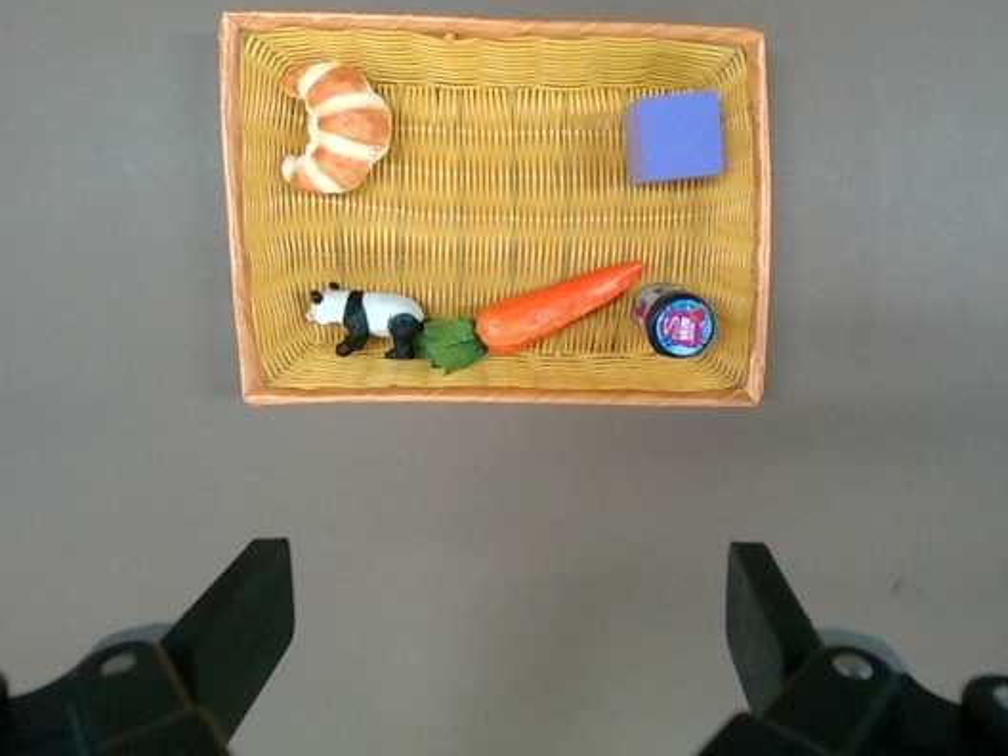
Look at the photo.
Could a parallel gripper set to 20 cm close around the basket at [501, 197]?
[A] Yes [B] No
[B] No

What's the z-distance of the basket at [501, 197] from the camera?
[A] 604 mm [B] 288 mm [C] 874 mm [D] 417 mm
[A] 604 mm

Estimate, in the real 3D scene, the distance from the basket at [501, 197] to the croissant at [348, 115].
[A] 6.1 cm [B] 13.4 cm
[B] 13.4 cm

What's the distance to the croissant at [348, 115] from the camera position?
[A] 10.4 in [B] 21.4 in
[B] 21.4 in

